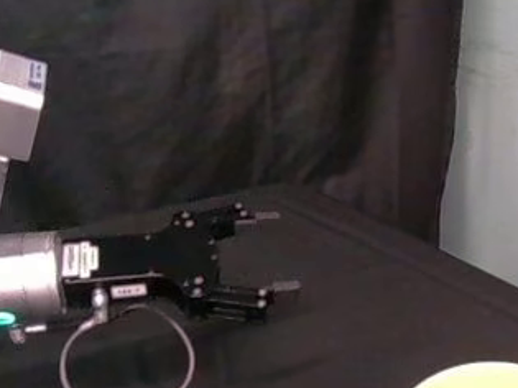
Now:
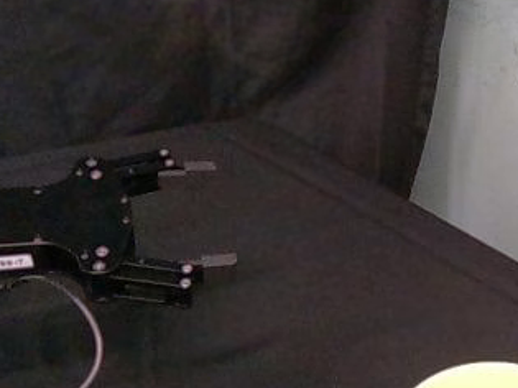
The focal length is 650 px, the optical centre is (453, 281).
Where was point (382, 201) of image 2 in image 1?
[409, 246]
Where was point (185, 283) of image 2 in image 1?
[261, 303]
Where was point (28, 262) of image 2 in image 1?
[143, 290]
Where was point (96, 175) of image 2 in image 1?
[189, 224]
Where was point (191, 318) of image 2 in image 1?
[258, 341]
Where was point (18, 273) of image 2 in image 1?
[132, 301]
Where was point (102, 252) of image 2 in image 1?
[199, 280]
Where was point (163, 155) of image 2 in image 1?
[238, 208]
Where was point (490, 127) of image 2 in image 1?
[504, 182]
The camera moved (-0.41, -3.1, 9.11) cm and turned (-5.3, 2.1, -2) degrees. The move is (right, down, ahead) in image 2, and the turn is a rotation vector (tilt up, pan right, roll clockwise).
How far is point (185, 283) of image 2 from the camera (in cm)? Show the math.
Match in image 1: (261, 303)
Lens distortion: small
Corrected for the turn = (261, 303) rotated by (5.3, -2.1, 2) degrees = (235, 236)
Parallax in x = 235 − 185 = 50 px
Pixels from centre = 235 − 453 = -218 px
Depth = (focal length × move right − pixels from centre × move ahead) / parallax = (650 × (-0.41) − (-218) × 9.11) / 50 = (-266.5 − (-1985.98)) / 50 = 1719.48 / 50 = 34.4 cm
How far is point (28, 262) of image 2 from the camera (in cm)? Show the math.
Match in image 1: (143, 290)
Lens distortion: too large to triangulate
Depth by eye ≈ 33.2 cm
